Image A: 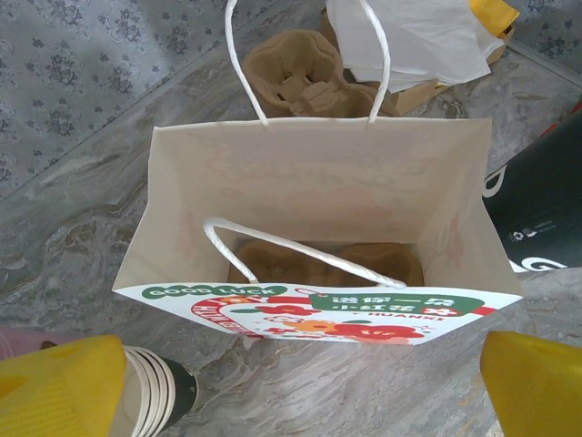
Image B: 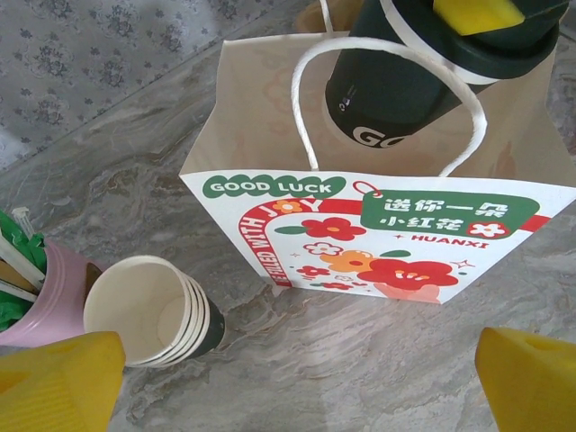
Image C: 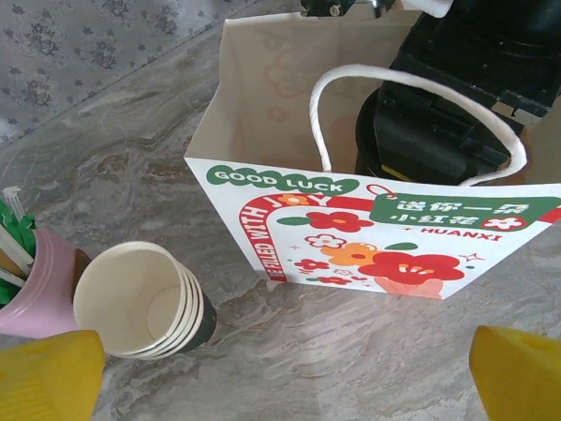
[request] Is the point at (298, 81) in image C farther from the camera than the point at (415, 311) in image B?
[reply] no
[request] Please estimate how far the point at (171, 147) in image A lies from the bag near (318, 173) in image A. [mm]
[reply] 110 mm
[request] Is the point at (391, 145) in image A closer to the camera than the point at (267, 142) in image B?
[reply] yes
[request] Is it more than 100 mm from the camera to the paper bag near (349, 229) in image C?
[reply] yes
